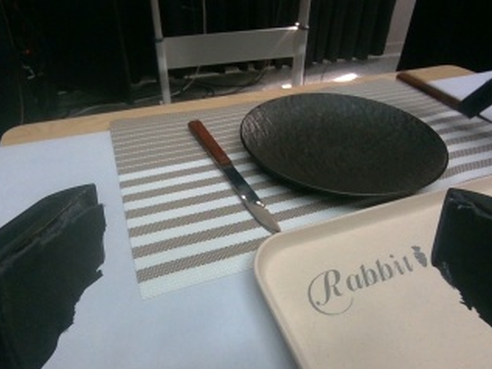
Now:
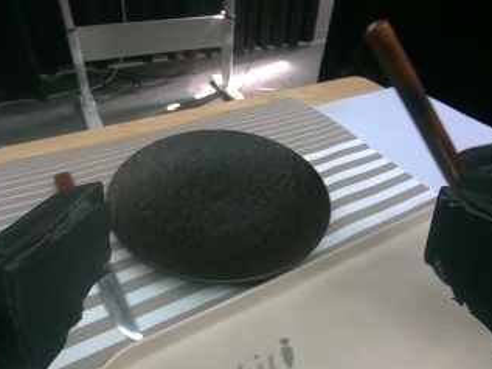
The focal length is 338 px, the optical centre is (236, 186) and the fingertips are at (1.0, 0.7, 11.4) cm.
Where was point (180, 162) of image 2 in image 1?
[296, 117]
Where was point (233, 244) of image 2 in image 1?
[356, 176]
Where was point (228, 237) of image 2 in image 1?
[351, 171]
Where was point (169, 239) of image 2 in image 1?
[299, 169]
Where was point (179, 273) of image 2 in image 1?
[313, 191]
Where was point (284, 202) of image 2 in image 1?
[399, 148]
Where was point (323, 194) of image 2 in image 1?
[438, 142]
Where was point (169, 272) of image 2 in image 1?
[304, 191]
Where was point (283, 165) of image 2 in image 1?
[392, 121]
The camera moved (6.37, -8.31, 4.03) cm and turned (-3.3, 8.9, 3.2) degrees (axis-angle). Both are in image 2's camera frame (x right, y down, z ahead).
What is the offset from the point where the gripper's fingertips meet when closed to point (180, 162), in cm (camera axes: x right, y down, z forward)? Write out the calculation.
Match in image 1: (296, 117)
Lens distortion: small
Without the rotation = (296, 117) rotated by (3.3, -8.9, -3.2) degrees = (239, 96)
Parallax in y = 96 − 162 = -66 px
Pixels from centre = 96 − 186 = -90 px
Depth = (focal length × move down − pixels from centre × move ahead) / parallax = (338 × (-8.31) − (-90) × 4.03) / (-66) = (-2808.78 − (-362.7)) / (-66) = -2446.08 / (-66) = 37.1 cm
Right of the camera = (x − centre x) × depth / focal length = (180 − 236) × 37.1 / 338 = -6.1 cm
Down from the camera = (y − centre y) × depth / focal length = (162 − 186) × 37.1 / 338 = -2.6 cm
Offset = (right, down, depth) − fingertips = (-6.1, -2.6, 37.1) − (1.0, 0.7, 11.4) = (-7.1, -3.3, 25.7) cm
Between the fingers? no
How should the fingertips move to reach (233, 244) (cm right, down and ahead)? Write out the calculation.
Match in image 1: (356, 176)
Lens distortion: small
Without the rotation = (356, 176) rotated by (3.3, -8.9, -3.2) degrees = (299, 152)
Parallax in y = 152 − 244 = -92 px
Pixels from centre = 152 − 186 = -34 px
Depth = (focal length × move down − pixels from centre × move ahead) / parallax = (338 × (-8.31) − (-34) × 4.03) / (-92) = (-2808.78 − (-137.02)) / (-92) = -2671.76 / (-92) = 29.0 cm
Right of the camera = (x − centre x) × depth / focal length = (233 − 236) × 29.0 / 338 = -0.3 cm
Down from the camera = (y − centre y) × depth / focal length = (244 − 186) × 29.0 / 338 = 5.0 cm
Offset = (right, down, depth) − fingertips = (-0.3, 5.0, 29.0) − (1.0, 0.7, 11.4) = (-1.3, 4.3, 17.6) cm
Between the fingers? no
